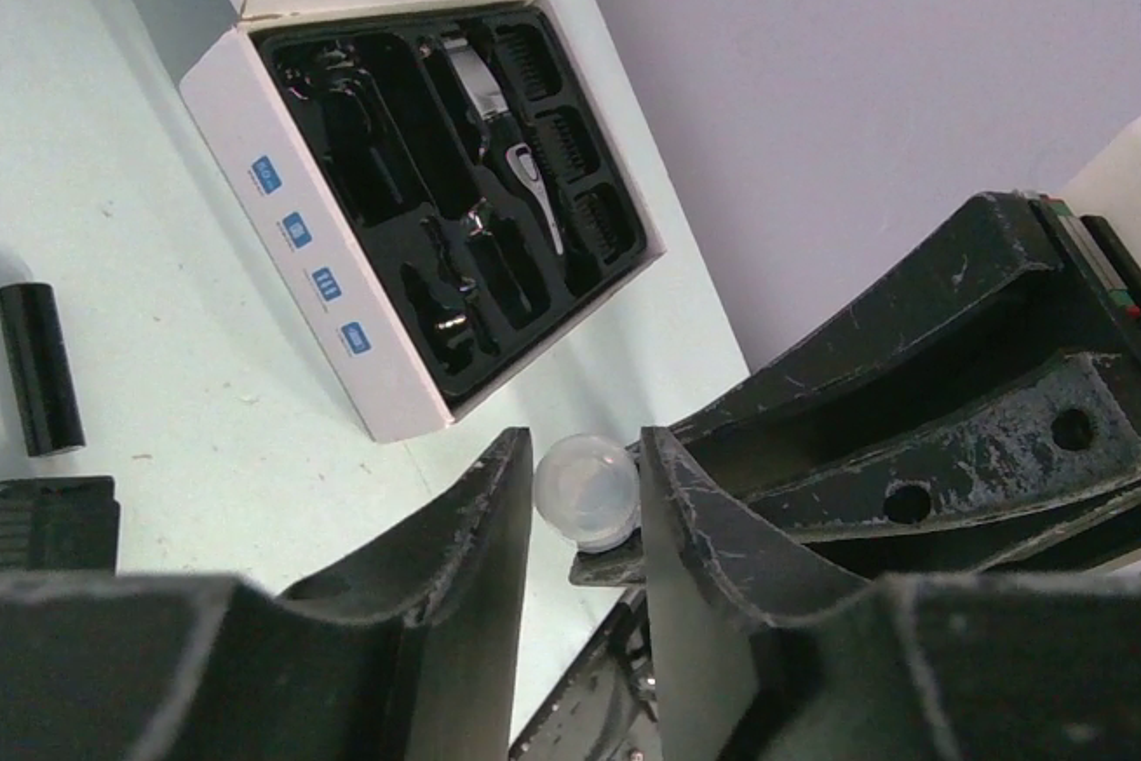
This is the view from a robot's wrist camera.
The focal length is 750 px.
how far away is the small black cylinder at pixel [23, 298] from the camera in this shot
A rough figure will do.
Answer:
28 cm
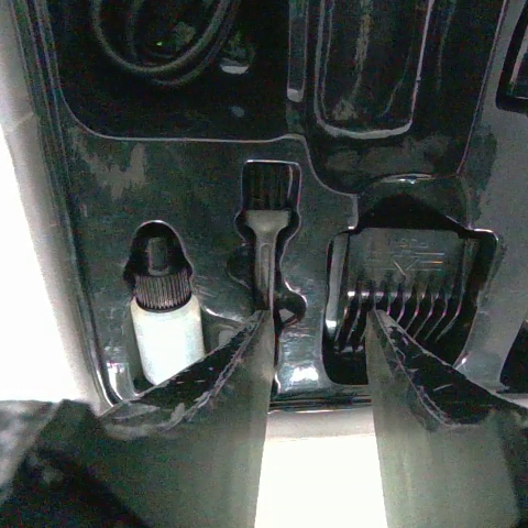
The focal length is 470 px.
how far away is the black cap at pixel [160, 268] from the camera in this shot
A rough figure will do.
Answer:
13 cm
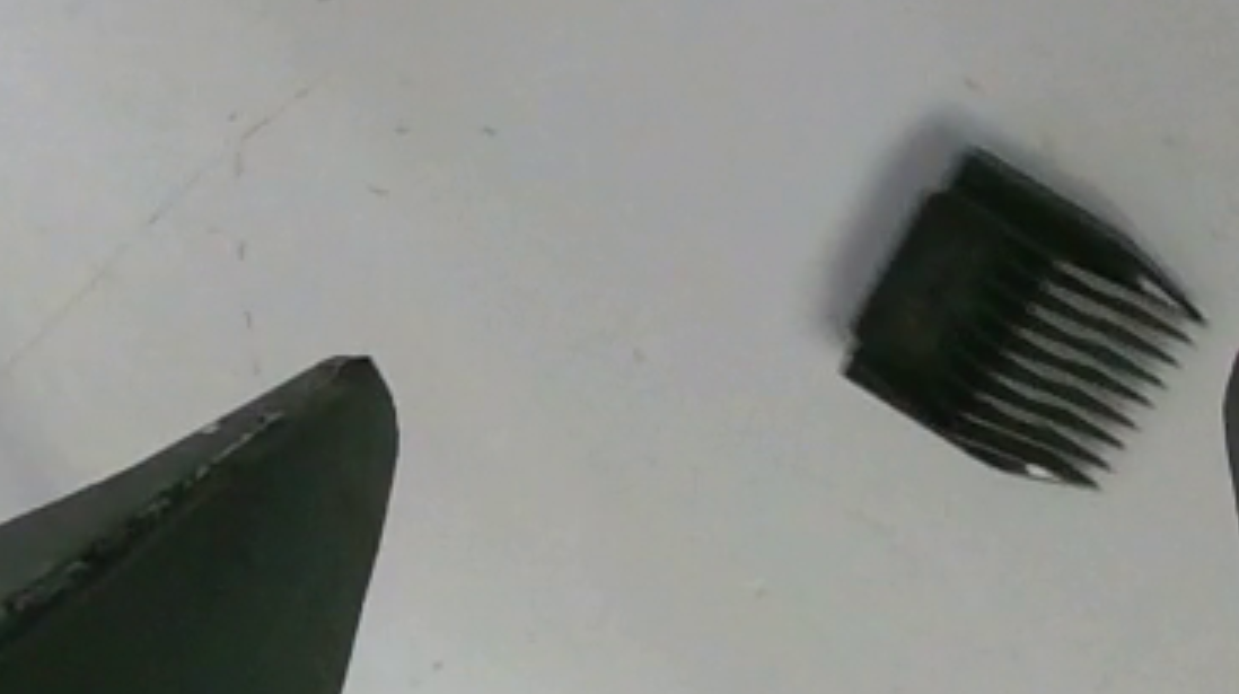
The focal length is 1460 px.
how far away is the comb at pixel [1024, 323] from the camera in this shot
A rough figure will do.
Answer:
26 cm
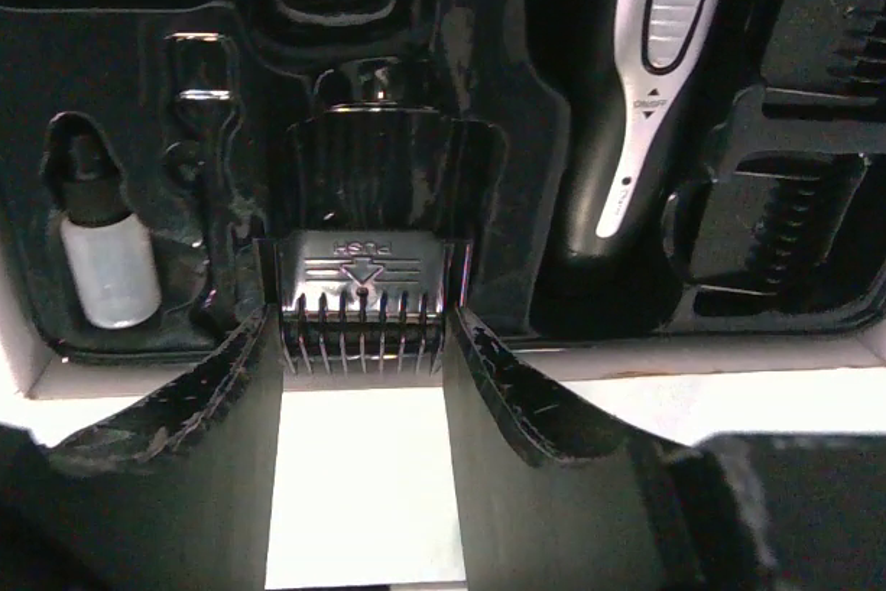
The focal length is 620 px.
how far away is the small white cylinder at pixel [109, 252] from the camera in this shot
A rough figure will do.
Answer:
16 cm
